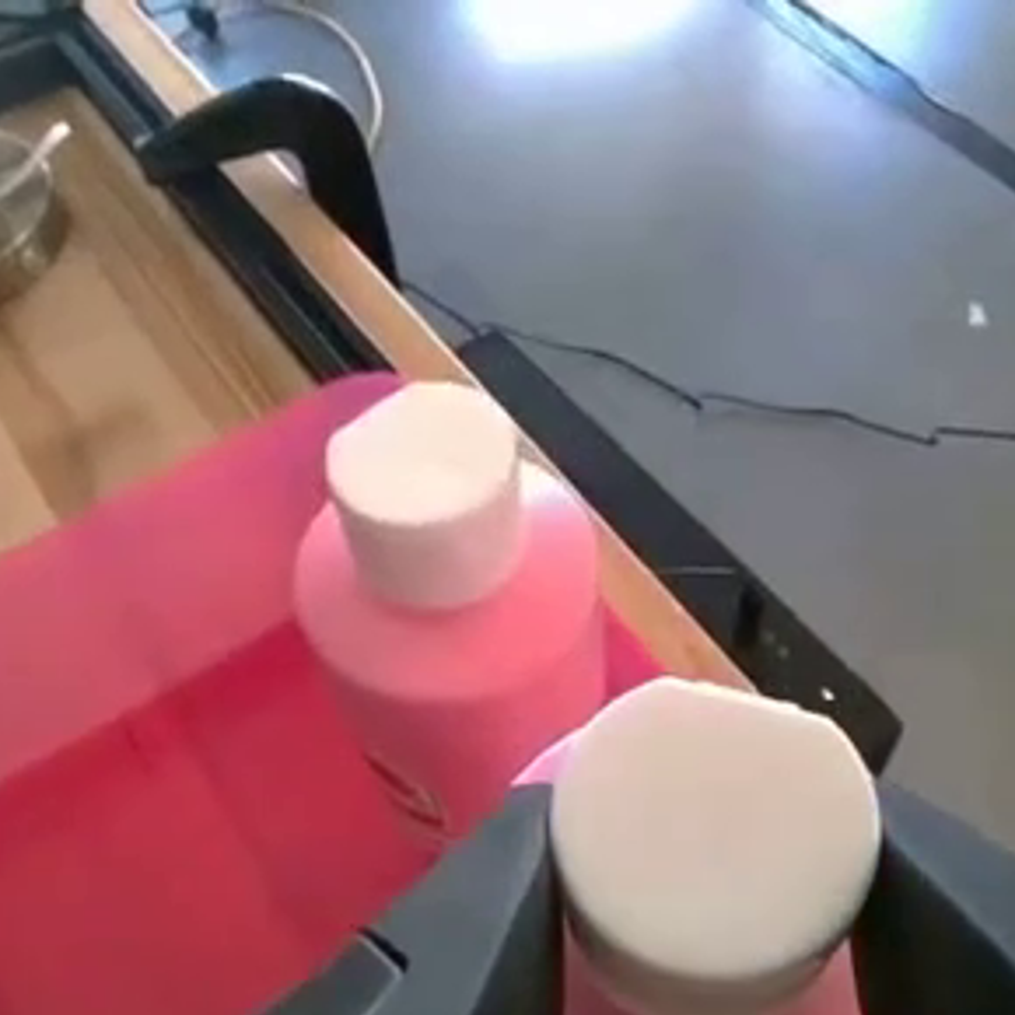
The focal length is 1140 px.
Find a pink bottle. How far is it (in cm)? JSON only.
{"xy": [442, 575], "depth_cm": 16.3}
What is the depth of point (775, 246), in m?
1.71
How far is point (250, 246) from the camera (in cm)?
41.6
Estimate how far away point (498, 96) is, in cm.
192.7
